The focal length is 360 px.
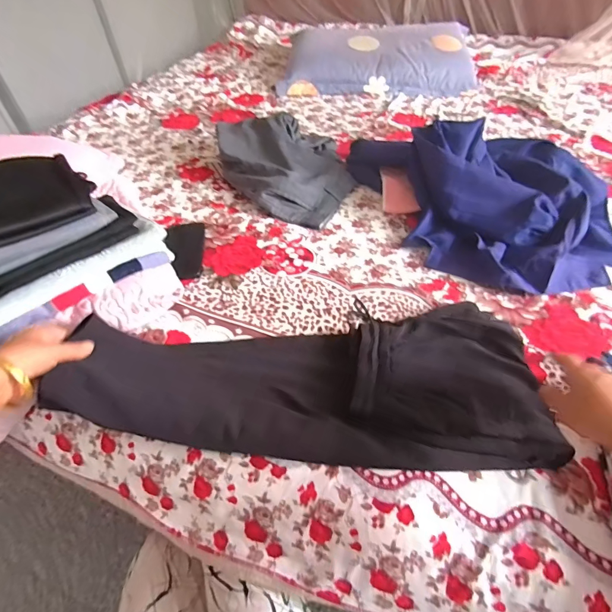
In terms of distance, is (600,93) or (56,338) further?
(600,93)

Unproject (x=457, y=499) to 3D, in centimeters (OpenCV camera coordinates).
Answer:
(16.8, 21.5, 39.9)

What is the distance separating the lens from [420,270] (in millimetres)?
670

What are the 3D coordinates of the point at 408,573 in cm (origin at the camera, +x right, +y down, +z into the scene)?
(10.6, 27.6, 37.2)

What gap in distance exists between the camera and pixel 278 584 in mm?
399

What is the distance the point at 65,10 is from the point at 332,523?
184.2 cm

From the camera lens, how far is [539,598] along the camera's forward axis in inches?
13.74

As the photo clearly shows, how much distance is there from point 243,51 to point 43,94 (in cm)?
77.9

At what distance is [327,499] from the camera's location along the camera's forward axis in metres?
0.402

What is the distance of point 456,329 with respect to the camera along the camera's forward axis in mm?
542

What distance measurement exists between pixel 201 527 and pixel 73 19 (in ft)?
5.830

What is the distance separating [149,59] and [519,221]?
5.779 feet

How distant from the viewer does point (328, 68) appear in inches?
47.94

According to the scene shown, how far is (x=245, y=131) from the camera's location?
0.864m

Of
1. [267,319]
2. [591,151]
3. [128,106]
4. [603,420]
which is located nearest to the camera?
[603,420]

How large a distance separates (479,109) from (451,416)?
110.3cm

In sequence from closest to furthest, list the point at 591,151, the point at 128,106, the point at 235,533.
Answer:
the point at 235,533 < the point at 591,151 < the point at 128,106

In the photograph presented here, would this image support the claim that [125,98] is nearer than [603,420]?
No

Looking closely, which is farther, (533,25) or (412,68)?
(533,25)

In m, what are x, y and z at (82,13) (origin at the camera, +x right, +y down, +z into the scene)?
(-0.844, -1.102, 1.358)

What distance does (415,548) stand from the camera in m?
0.375

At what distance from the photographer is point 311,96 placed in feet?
4.073

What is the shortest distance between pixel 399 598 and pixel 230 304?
44.7cm
